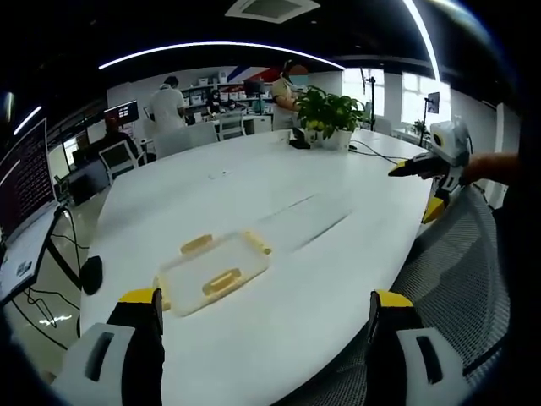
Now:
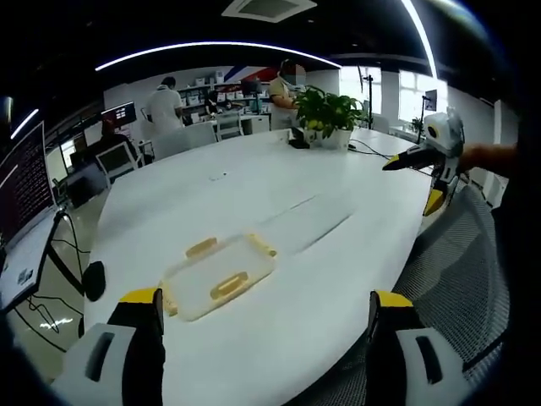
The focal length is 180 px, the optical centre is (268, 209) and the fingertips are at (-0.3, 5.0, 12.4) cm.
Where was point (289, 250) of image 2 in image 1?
[287, 248]
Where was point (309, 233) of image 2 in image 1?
[307, 232]
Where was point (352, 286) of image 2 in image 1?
[351, 286]
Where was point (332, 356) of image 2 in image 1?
[326, 355]
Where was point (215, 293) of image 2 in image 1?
[208, 288]
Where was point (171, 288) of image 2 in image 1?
[164, 284]
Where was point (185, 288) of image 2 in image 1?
[179, 284]
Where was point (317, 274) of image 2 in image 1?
[313, 272]
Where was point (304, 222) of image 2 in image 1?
[302, 221]
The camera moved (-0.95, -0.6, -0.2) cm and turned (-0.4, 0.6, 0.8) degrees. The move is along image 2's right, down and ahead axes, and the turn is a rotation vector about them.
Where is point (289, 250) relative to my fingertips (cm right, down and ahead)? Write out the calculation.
Match in image 1: (287, 248)
Lens distortion: small
Corrected for the turn = (287, 248) rotated by (0.4, -0.6, -0.8) degrees = (286, 246)
Parallax in y = 246 − 250 = -4 px, too small to triangulate
Depth ≈ 30.3 cm
Right of the camera ≈ 3.7 cm
Down from the camera ≈ 7.2 cm
From the fingertips = (right, down, depth) − fingertips = (3.7, 7.2, 30.3) − (-0.3, 5.0, 12.4) = (4.0, 2.2, 17.9) cm
Between the fingers? no
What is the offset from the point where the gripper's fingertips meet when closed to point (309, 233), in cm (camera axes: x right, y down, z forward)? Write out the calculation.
Match in image 1: (307, 232)
Lens distortion: small
Corrected for the turn = (307, 232) rotated by (0.4, -0.6, -0.8) degrees = (305, 230)
Parallax in x = 305 − 309 = -4 px, too small to triangulate
Depth ≈ 33.4 cm
Right of the camera ≈ 8.0 cm
Down from the camera ≈ 4.7 cm
From the fingertips = (right, down, depth) − fingertips = (8.0, 4.7, 33.4) − (-0.3, 5.0, 12.4) = (8.3, -0.3, 21.0) cm
Between the fingers? no
